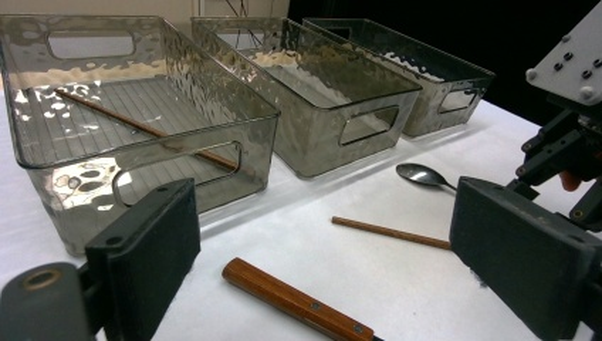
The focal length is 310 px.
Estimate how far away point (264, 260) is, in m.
0.217
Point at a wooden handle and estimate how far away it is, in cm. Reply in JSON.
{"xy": [411, 237], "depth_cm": 25.5}
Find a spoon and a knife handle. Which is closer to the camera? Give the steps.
Spoon: at (415, 172), depth ≈ 33.2 cm
Knife handle: at (242, 273), depth ≈ 19.4 cm
Comparison: 19.4 < 33.2
Closer to the camera: knife handle
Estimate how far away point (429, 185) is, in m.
0.324
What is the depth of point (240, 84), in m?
0.263
